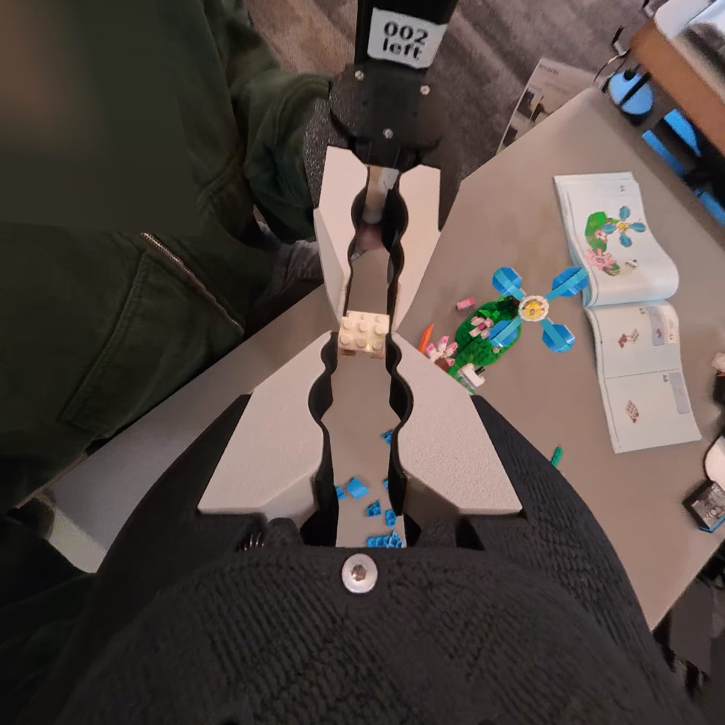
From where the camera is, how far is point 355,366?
0.371 m

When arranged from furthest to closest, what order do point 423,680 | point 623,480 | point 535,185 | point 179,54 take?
point 535,185
point 623,480
point 179,54
point 423,680

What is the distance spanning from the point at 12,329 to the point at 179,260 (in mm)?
110

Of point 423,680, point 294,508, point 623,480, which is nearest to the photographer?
point 423,680

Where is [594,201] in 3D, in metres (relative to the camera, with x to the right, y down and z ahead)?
(0.331, -0.229, 0.434)

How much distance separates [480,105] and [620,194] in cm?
117.2

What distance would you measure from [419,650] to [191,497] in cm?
5.2

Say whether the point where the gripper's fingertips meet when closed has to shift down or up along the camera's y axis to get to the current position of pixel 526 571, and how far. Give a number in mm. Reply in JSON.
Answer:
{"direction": "down", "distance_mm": 50}

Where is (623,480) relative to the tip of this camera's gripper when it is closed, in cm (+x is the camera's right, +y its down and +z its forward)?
(33.3, 16.4, 23.4)

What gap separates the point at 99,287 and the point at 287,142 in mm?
182

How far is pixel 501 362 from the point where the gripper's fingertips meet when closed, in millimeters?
299

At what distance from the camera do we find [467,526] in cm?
6.2

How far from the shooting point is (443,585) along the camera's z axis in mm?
49

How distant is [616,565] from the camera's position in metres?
0.054

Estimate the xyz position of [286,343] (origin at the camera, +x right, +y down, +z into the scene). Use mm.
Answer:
(-91, -23, 365)

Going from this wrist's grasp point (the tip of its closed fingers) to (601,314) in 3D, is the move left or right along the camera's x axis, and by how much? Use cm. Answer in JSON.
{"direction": "right", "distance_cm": 31.9}

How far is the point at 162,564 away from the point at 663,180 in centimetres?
70.3

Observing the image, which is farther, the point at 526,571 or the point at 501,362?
the point at 501,362

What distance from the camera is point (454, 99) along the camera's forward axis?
1.253 m

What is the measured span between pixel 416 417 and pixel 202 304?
0.890 ft

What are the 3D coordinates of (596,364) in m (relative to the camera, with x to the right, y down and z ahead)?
(0.312, 0.003, 0.405)

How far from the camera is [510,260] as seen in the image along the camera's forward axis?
1.352ft

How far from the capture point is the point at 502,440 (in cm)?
7.9

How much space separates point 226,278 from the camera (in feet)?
1.018

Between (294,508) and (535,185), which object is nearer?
(294,508)

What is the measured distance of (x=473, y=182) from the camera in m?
0.422

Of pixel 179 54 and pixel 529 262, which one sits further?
pixel 529 262
